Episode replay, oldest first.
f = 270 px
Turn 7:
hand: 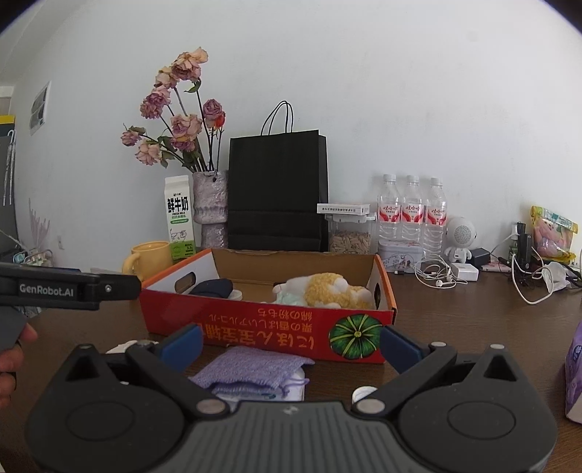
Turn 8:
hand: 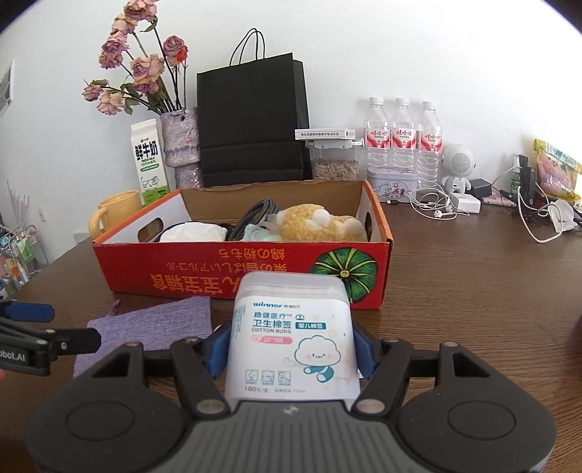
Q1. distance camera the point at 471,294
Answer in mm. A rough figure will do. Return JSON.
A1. {"value_mm": 244}

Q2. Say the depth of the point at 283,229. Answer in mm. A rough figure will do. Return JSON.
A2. {"value_mm": 277}

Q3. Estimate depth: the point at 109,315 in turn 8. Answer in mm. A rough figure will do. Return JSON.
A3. {"value_mm": 239}

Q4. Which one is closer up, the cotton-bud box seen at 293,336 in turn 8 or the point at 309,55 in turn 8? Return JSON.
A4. {"value": "cotton-bud box seen at 293,336 in turn 8"}

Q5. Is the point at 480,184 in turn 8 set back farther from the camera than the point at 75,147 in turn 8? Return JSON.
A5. {"value": false}

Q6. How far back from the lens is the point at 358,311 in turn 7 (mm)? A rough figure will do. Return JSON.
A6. {"value_mm": 262}

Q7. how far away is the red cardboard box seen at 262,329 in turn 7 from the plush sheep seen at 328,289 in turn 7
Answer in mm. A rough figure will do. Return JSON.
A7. {"value_mm": 93}

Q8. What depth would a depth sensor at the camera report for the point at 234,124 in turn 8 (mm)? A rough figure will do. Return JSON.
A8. {"value_mm": 582}

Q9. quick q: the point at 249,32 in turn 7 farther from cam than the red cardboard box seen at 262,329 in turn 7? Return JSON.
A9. {"value": true}

